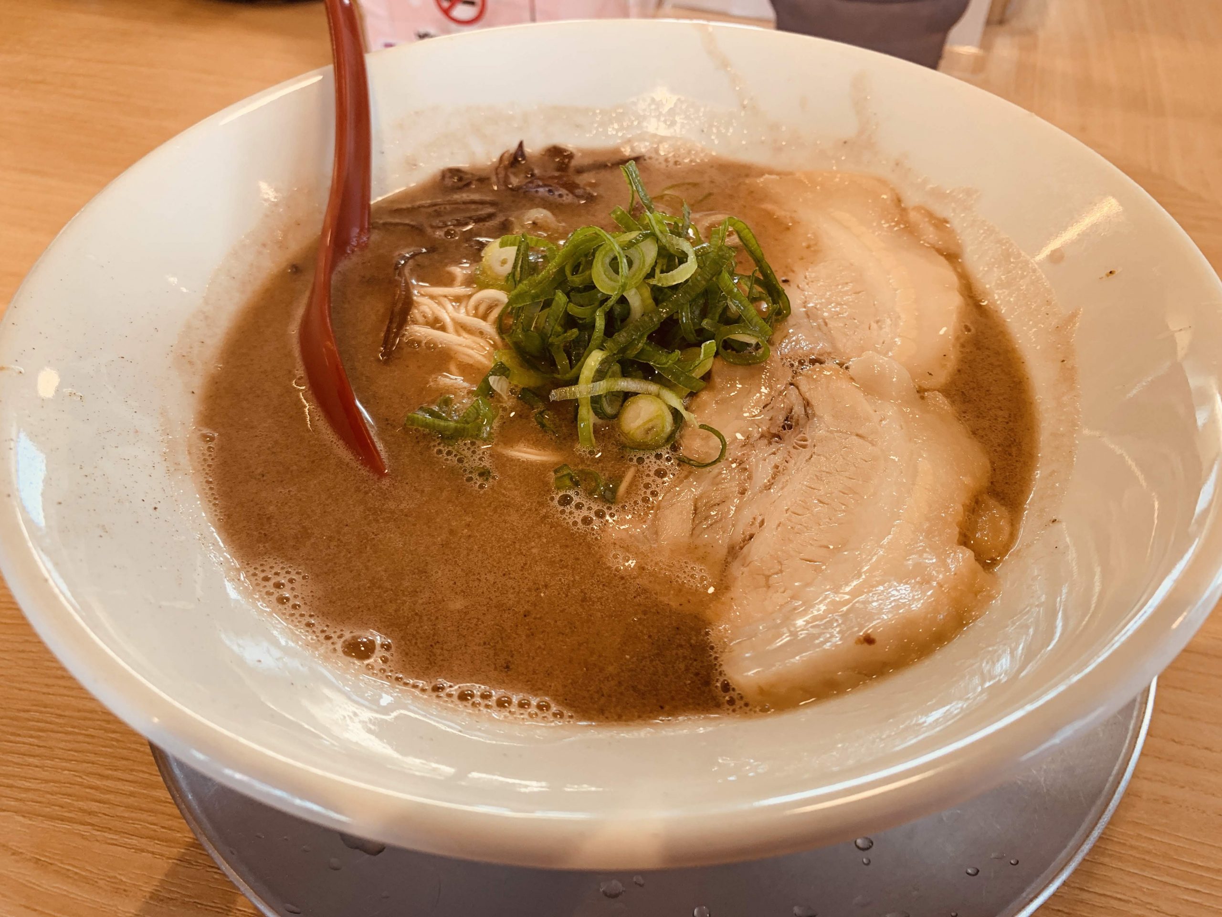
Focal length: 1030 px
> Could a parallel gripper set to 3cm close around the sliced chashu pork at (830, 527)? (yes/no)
No
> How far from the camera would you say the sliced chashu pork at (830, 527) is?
It's about 7in away.
